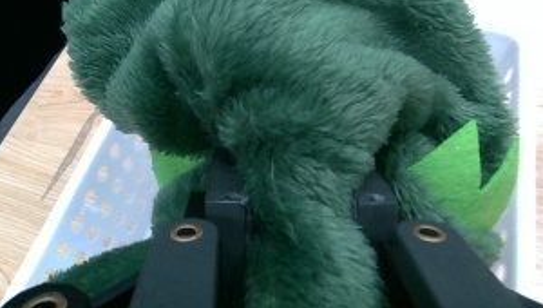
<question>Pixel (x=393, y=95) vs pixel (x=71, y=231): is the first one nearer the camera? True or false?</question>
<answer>True</answer>
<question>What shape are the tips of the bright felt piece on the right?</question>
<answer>They are pointed, like triangular spikes.</answer>
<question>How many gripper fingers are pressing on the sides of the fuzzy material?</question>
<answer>Two</answer>
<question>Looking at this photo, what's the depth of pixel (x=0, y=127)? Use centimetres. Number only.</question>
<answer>100.8</answer>
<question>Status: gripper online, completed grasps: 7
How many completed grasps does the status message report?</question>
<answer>7 grasps</answer>
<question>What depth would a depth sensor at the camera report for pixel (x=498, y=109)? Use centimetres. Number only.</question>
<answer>9.5</answer>
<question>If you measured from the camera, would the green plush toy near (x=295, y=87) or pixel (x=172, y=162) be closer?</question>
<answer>green plush toy near (x=295, y=87)</answer>
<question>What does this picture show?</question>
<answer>A black gripper is holding a fluffy dark green plush item with bright green felt pieces over a pale perforated plastic basket on a wooden surface.</answer>
